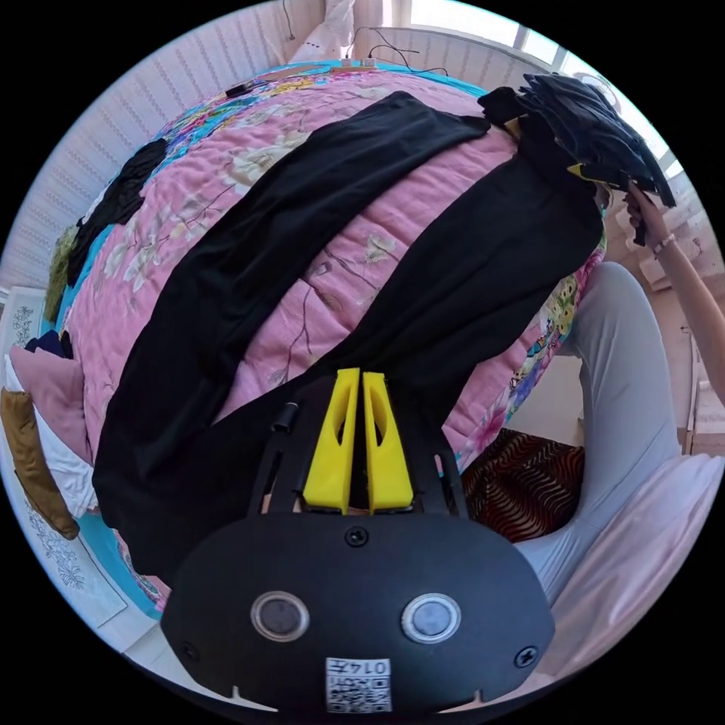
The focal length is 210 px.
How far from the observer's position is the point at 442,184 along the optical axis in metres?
0.206

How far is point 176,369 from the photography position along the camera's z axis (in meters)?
0.180

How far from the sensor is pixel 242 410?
190mm

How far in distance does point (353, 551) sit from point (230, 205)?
0.398 m

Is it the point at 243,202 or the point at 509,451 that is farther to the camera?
the point at 509,451

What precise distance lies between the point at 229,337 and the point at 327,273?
0.116m

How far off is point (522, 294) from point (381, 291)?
16.2cm

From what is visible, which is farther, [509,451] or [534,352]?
[509,451]

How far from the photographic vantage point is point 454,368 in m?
0.187

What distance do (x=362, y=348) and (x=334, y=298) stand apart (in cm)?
5.8

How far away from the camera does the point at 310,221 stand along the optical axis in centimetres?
19.0

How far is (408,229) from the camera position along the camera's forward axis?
0.206 m

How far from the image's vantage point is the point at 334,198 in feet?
0.633

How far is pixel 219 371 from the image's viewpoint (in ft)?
0.584

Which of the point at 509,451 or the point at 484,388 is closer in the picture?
the point at 484,388

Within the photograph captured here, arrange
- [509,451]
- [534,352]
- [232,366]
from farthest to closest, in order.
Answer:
[509,451] → [534,352] → [232,366]

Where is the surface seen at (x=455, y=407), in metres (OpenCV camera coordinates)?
(0.089, 0.037, 0.196)

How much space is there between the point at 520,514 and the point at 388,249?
0.489 meters

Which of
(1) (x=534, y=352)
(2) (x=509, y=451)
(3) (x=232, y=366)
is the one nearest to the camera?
(3) (x=232, y=366)

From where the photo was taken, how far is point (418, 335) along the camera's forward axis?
0.613 feet

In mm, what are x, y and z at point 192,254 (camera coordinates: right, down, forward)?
(-225, -150, 196)

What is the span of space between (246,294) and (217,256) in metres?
0.091

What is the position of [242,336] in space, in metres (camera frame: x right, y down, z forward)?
(-0.115, -0.031, 0.180)
